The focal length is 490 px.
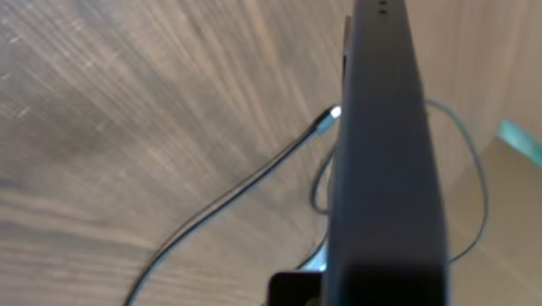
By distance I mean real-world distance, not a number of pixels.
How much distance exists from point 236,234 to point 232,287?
95mm

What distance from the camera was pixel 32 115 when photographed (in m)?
0.255

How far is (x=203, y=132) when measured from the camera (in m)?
0.348

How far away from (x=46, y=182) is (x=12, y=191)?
1.6cm

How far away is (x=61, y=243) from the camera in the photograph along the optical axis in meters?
0.324

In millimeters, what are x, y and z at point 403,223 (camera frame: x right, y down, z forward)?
(16, 9, 60)

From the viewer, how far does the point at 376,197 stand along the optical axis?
0.208ft

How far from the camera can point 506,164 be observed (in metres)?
0.972

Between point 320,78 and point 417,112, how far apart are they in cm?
32.7

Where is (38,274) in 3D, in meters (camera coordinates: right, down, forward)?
(-0.142, 0.076, 0.328)

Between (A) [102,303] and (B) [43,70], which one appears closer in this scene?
(B) [43,70]

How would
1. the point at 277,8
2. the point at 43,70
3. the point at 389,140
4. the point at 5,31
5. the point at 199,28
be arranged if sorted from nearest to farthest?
the point at 389,140, the point at 5,31, the point at 43,70, the point at 199,28, the point at 277,8

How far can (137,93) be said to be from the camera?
11.38 inches

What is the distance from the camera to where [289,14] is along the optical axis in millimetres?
329

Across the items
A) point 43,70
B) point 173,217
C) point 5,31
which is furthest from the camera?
point 173,217

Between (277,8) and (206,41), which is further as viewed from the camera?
(277,8)

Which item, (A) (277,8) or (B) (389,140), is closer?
(B) (389,140)

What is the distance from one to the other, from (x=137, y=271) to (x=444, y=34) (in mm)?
377

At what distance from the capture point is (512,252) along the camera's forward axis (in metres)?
0.899

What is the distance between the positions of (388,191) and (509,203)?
0.994 m

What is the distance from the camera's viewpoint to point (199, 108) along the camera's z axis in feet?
1.079

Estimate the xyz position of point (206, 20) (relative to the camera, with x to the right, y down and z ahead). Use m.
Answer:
(-0.035, -0.075, 0.287)

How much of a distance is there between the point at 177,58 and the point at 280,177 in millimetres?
197
